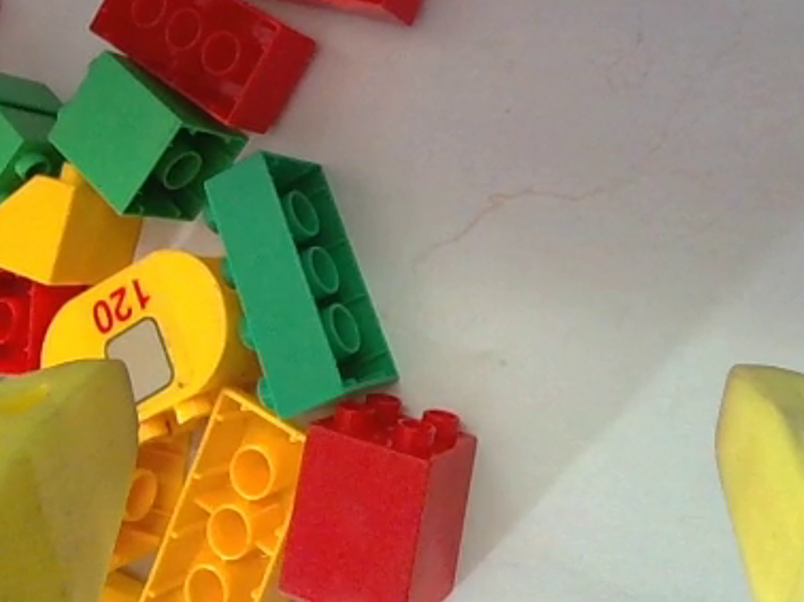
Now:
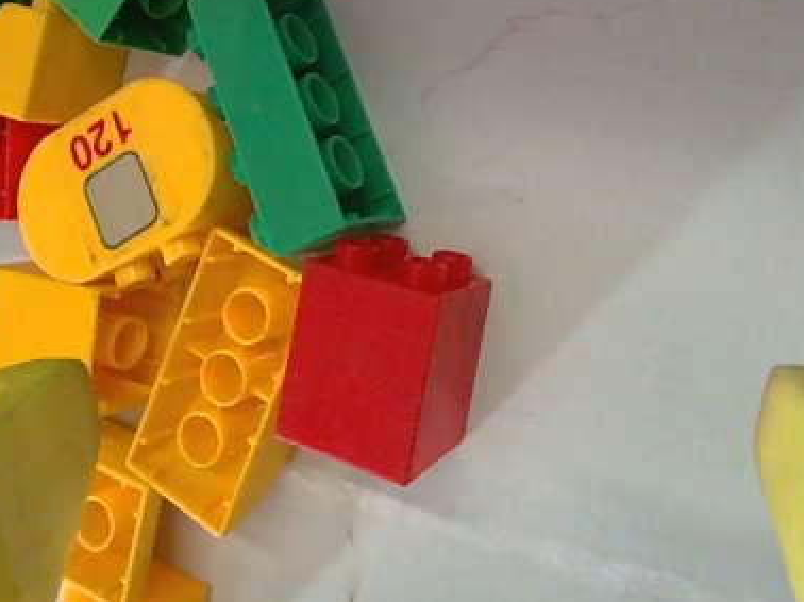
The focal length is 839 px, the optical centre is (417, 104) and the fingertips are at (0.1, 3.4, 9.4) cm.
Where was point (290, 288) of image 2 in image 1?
[293, 446]
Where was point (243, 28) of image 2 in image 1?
[252, 205]
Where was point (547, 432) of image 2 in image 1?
[530, 583]
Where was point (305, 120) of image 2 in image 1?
[307, 290]
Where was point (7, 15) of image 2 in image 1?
[38, 186]
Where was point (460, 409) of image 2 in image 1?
[449, 561]
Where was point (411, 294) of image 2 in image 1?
[403, 457]
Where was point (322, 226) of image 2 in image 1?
[322, 390]
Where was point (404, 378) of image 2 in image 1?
[396, 535]
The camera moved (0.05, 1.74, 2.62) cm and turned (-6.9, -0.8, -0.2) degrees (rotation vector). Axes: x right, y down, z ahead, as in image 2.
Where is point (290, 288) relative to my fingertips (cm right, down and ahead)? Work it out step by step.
Match in image 1: (293, 446)
Lens distortion: small
Corrected for the turn = (293, 446) rotated by (6.9, 0.8, 0.2) degrees = (309, 332)
Shift in y = 332 - 288 = 44 px
Pixels from centre = 332 - 104 = 228 px
Depth = (focal length · move down - pixels from centre · move ahead) / shift = (839 · 1.74 - 228 · 2.62) / 44 = (1459.86 - 597.36) / 44 = 862.5 / 44 = 19.6 cm
Right of the camera = (x - centre x) · depth / focal length = (290 - 417) · 19.6 / 839 = -3.0 cm
Down from the camera = (y - centre y) · depth / focal length = (288 - 104) · 19.6 / 839 = 4.3 cm
From the fingertips = (right, down, depth) - fingertips = (-3.0, 4.3, 19.6) - (0.1, 3.4, 9.4) = (-3.1, 0.9, 10.2) cm
Between the fingers? no
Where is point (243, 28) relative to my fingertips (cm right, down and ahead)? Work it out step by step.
Match in image 1: (252, 205)
Lens distortion: small
Corrected for the turn = (252, 205) rotated by (6.9, 0.8, 0.2) degrees = (265, 103)
Shift in y = 103 - 28 = 75 px
Pixels from centre = 103 - 104 = -1 px
Depth = (focal length · move down - pixels from centre · move ahead) / shift = (839 · 1.74 - (-1) · 2.62) / 75 = (1459.86 - (-2.62)) / 75 = 1462.48 / 75 = 19.5 cm
Right of the camera = (x - centre x) · depth / focal length = (243 - 417) · 19.5 / 839 = -4.0 cm
Down from the camera = (y - centre y) · depth / focal length = (28 - 104) · 19.5 / 839 = -1.8 cm
From the fingertips = (right, down, depth) - fingertips = (-4.0, -1.8, 19.5) - (0.1, 3.4, 9.4) = (-4.1, -5.2, 10.1) cm
Between the fingers? no
